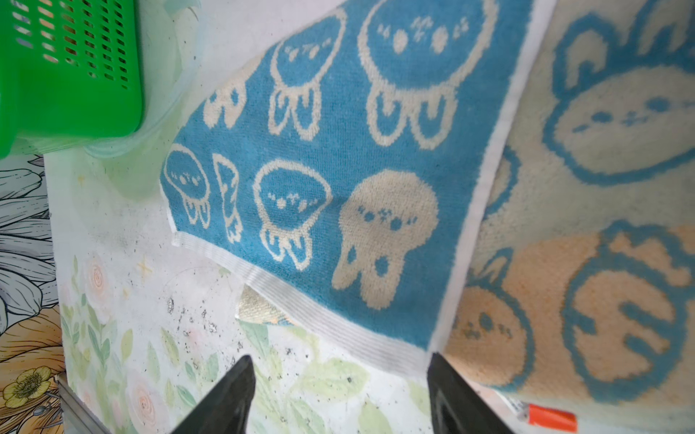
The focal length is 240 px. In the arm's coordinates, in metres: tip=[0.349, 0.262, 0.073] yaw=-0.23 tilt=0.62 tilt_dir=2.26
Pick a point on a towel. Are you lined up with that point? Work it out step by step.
Towel: at (329, 169)
Going straight down, the gripper lands at: (387, 308)
Gap right in the picture ≈ -0.026 m
Gap up in the picture ≈ 0.075 m
Picture right, in the arm's axes = (cos(yaw), sin(yaw)) = (cos(-0.23), sin(-0.23)) = (0.974, -0.228)
Picture up, in the arm's axes = (-sin(yaw), cos(yaw)) = (0.228, 0.974)
Move = gap right × picture right + gap up × picture up = -0.026 × (0.974, -0.228) + 0.075 × (0.228, 0.974) = (-0.008, 0.079) m
Target = tip + move = (0.349, 0.262) + (-0.008, 0.079) = (0.341, 0.341) m
Length of the move = √((-0.008)² + 0.079²) = 0.079 m
Lined up (within 0.02 m)? 0.079 ≥ 0.02, so no
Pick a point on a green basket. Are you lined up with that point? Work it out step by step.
Green basket: at (71, 91)
Going straight down, the gripper lands at: (387, 308)
Gap right in the picture ≈ -0.241 m
Gap up in the picture ≈ 0.143 m
Picture right, in the arm's axes = (cos(yaw), sin(yaw)) = (cos(-0.23), sin(-0.23)) = (0.974, -0.228)
Picture up, in the arm's axes = (-sin(yaw), cos(yaw)) = (0.228, 0.974)
Move = gap right × picture right + gap up × picture up = -0.241 × (0.974, -0.228) + 0.143 × (0.228, 0.974) = (-0.202, 0.194) m
Target = tip + move = (0.349, 0.262) + (-0.202, 0.194) = (0.147, 0.456) m
Length of the move = √((-0.202)² + 0.194²) = 0.280 m
Lined up (within 0.02 m)? 0.280 ≥ 0.02, so no
